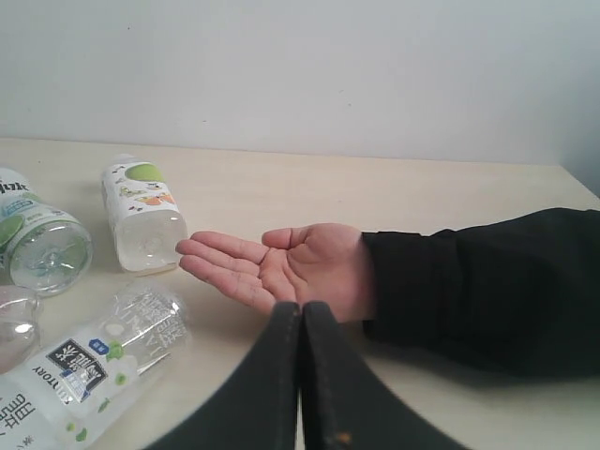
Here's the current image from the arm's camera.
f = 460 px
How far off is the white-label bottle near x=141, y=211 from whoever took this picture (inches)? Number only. 16.2
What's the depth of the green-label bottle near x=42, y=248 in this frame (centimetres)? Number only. 38.0
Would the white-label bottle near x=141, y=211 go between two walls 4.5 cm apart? Nope
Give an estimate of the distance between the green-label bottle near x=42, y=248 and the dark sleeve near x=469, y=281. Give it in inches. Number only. 13.0
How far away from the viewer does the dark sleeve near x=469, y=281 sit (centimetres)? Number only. 31.3
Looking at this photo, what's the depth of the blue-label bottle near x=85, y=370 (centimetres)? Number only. 26.8
